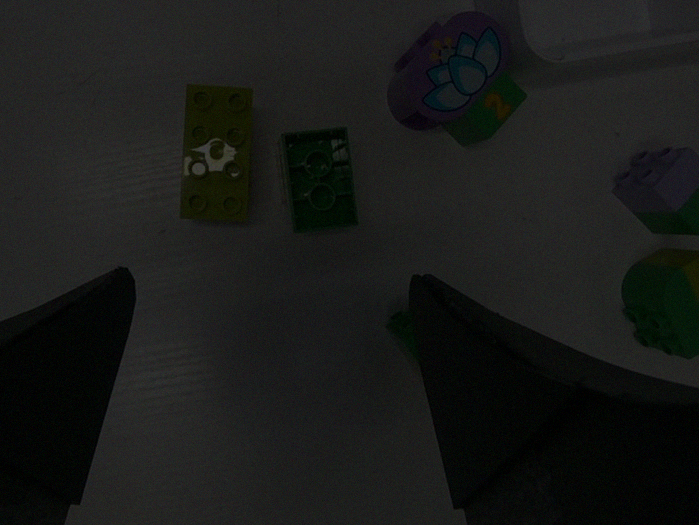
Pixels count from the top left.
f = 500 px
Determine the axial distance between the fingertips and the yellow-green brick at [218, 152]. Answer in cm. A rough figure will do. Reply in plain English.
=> I'd say 9 cm.
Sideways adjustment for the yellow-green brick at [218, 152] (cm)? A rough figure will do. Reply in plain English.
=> 3 cm to the left, approximately.
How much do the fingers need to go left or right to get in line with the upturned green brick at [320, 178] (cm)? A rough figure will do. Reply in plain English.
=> Close to 2 cm to the right.
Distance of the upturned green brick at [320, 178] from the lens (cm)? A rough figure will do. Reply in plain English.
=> Approximately 24 cm.
